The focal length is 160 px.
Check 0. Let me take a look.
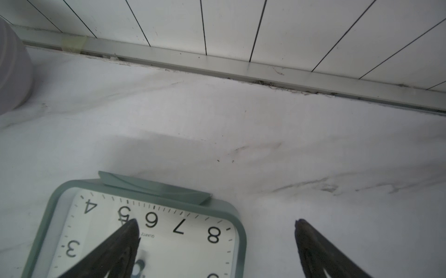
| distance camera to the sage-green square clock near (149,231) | 0.119 m. |
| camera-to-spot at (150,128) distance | 0.165 m. |
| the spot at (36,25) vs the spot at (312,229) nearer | The spot at (312,229). |
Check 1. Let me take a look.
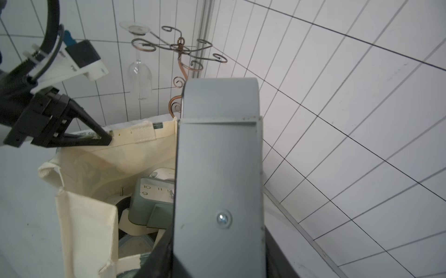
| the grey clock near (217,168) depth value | 0.075 m. |
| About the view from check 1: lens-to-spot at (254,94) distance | 0.081 m. |
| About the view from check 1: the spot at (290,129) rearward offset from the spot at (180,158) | 0.398 m. |
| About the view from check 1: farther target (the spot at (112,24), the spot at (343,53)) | The spot at (112,24). |
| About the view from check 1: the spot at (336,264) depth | 0.459 m. |
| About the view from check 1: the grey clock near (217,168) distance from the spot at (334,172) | 0.465 m. |
